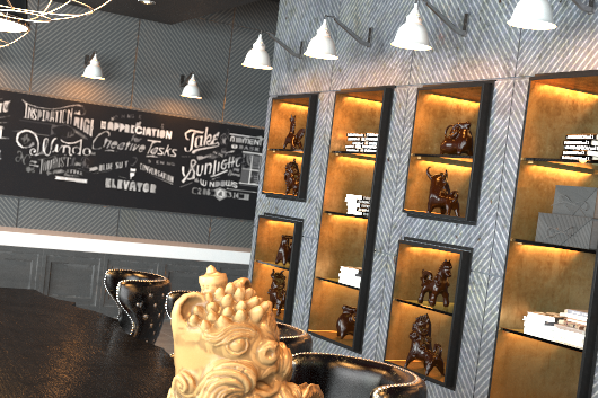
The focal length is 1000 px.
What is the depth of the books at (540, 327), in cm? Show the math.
Endpoints: (523, 323), (553, 327)
True size ≈ 16.3 cm
Size in the image = sqrt((553 - 523)^2 + (327 - 323)^2) = 30 px
Depth = focal length * true size / size in the image = 1000 * 16.3 / 30 = 543.3 cm
